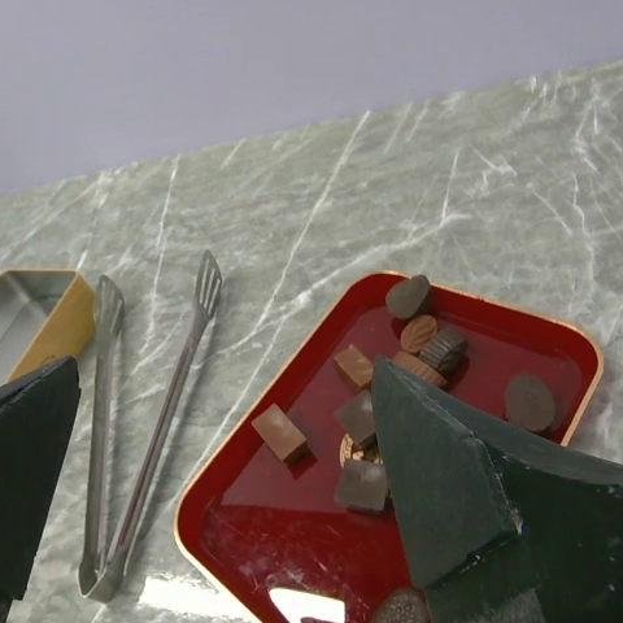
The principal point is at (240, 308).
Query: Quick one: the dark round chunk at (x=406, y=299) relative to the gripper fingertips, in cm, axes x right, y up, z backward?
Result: (11.9, 2.5, -19.8)
